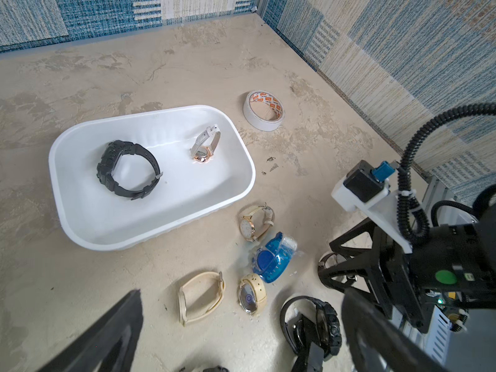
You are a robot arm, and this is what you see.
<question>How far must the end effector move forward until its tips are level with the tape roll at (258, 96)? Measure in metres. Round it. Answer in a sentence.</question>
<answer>Moving straight along its axis, the tool tip reaches the level of the tape roll at (258, 96) after 0.43 m.</answer>
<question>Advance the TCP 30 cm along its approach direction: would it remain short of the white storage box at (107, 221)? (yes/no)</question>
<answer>no</answer>
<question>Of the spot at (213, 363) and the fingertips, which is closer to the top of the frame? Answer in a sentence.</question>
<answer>The fingertips are closer to the top edge than the spot at (213, 363).</answer>
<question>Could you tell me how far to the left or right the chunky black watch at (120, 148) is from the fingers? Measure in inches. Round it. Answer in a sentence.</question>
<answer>The arm's lateral step to align the jaws with the chunky black watch at (120, 148) is 7 in left.</answer>
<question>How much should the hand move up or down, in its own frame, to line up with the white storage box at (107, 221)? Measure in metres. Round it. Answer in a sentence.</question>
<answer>The up/down offset of the white storage box at (107, 221) from the tool axis, in the gripper's frame, is 0.08 m down.</answer>
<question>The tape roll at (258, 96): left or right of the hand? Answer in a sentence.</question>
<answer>In this image, the tape roll at (258, 96) sits on the gripper's right.</answer>
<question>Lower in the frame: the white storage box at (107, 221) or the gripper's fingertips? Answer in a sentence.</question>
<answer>In the frame, the gripper's fingertips appear lower than the white storage box at (107, 221).</answer>
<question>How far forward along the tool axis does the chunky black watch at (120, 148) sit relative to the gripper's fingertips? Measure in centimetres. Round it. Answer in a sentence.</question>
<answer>Projected onto the approach axis, the distance from the fingertips to the chunky black watch at (120, 148) comes to 21 cm.</answer>
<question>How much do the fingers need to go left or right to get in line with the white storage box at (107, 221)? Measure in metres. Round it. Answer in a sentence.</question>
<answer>The left-right offset of the white storage box at (107, 221) with respect to the end effector is 0.18 m left.</answer>
